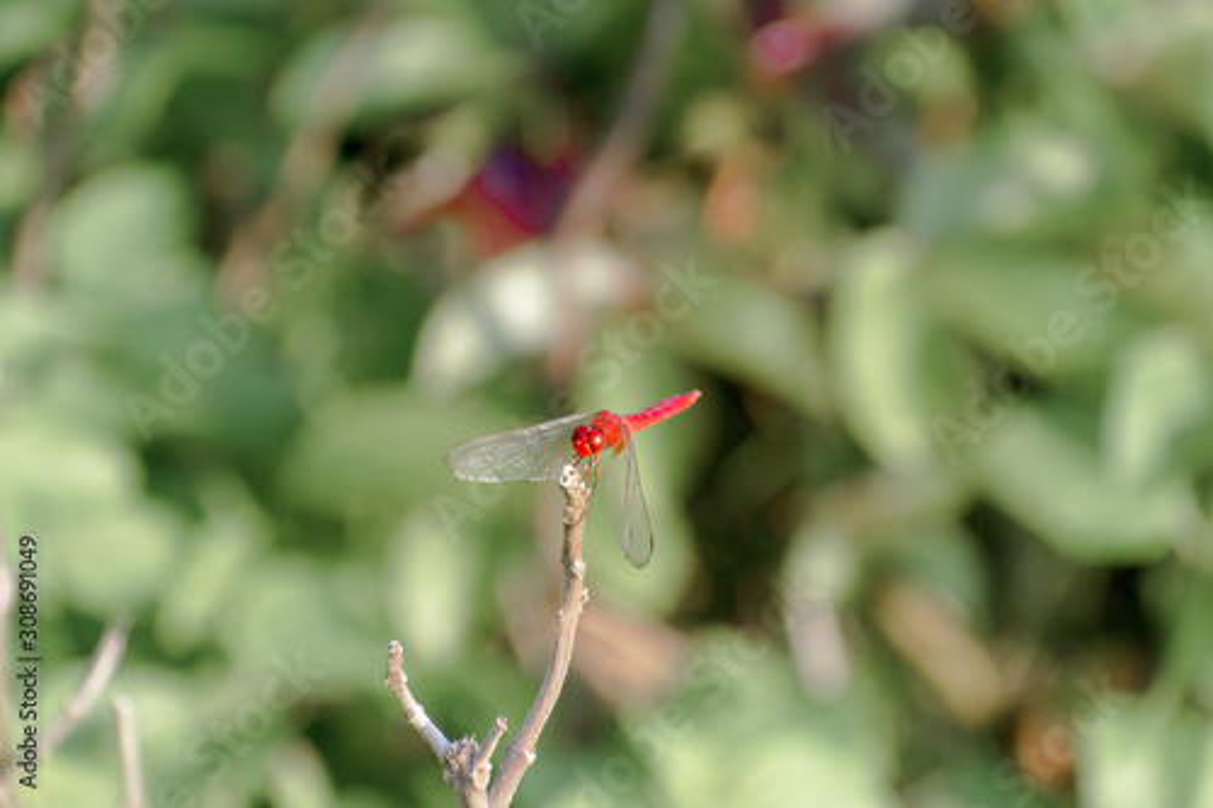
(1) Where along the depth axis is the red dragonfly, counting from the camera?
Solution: Approx. 18.0 inches.
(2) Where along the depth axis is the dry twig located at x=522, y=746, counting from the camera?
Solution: Approx. 15.6 inches.
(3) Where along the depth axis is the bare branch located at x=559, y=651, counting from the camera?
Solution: Approx. 15.6 inches.
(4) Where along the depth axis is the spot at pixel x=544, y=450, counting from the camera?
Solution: Approx. 18.6 inches.
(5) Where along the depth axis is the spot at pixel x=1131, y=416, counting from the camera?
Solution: Approx. 26.6 inches.
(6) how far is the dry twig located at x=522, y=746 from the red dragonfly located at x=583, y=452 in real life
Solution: Approx. 3.2 inches.
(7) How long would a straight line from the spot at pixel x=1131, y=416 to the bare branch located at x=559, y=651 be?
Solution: Approx. 13.0 inches.
